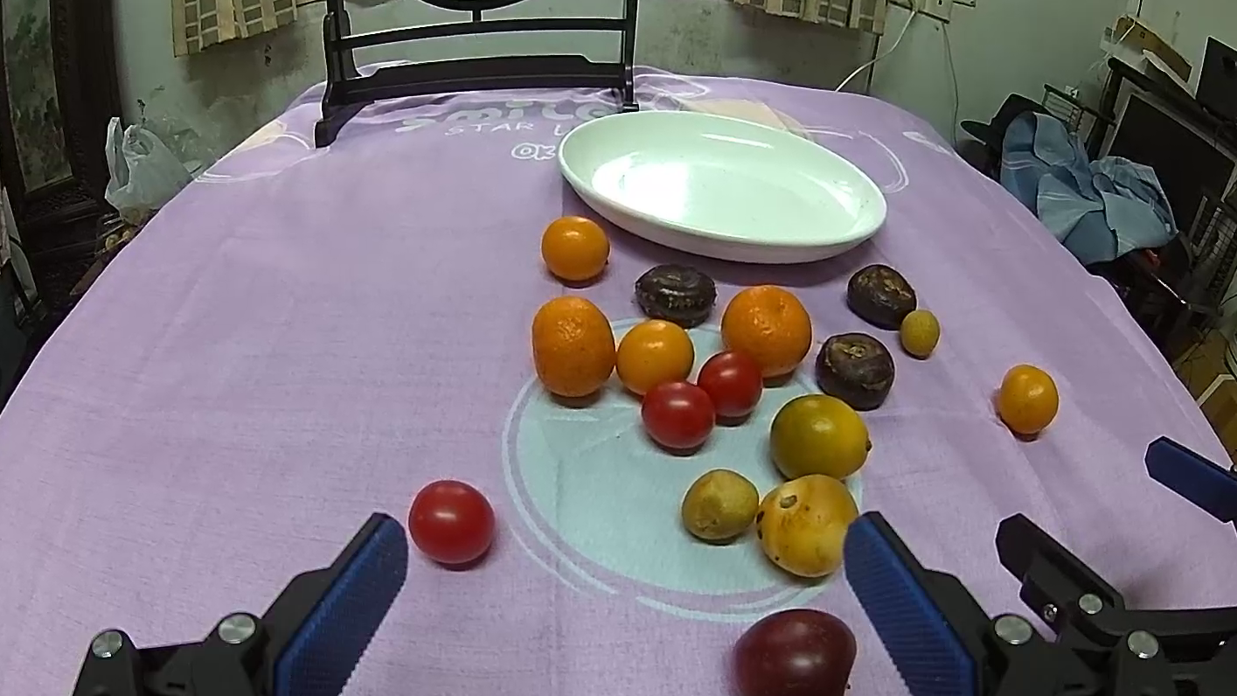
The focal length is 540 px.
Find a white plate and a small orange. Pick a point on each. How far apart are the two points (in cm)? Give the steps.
White plate: at (704, 184), depth ≈ 41.6 cm
Small orange: at (767, 323), depth ≈ 24.5 cm
Gap across the image ≈ 12.5 cm
Depth gap = 41.6 − 24.5 = 17.1 cm
Distance = √(gap across the image² + depth gap²) = √(12.5² + 17.1²) = 21.2 cm
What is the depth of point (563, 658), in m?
0.156
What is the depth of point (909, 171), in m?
0.479
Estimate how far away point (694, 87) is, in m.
0.621
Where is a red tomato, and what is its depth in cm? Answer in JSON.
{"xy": [451, 519], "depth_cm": 16.9}
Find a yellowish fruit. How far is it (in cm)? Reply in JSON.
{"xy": [806, 516], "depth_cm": 16.7}
